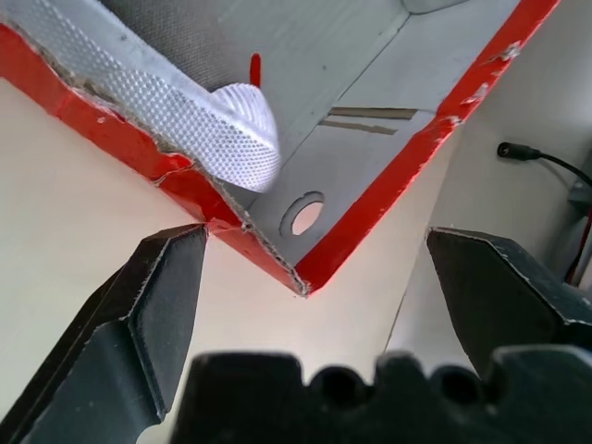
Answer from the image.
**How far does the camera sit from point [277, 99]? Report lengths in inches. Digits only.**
6.9

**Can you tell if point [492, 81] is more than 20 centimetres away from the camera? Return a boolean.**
False

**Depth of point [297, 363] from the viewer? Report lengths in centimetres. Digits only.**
5.2

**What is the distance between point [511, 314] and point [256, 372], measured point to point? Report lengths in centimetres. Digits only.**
5.1

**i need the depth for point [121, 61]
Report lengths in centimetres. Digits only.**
7.5

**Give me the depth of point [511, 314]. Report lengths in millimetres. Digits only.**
69

